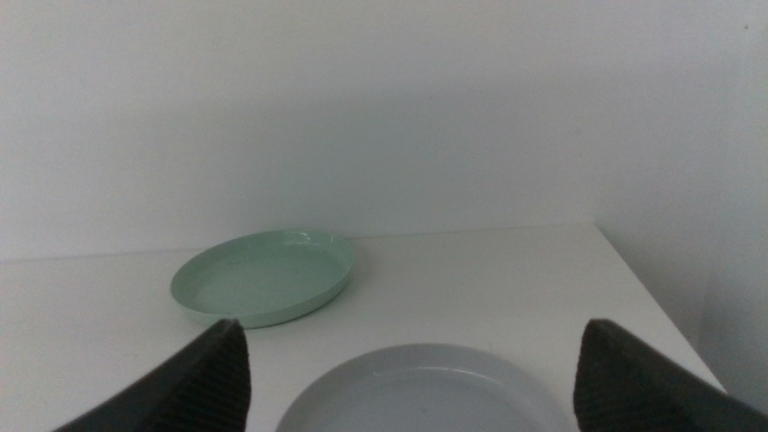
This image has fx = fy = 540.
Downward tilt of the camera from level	22 deg
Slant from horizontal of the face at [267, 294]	1 deg
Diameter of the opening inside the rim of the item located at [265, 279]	180mm
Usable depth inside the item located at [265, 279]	14mm
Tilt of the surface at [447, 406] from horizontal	1 deg
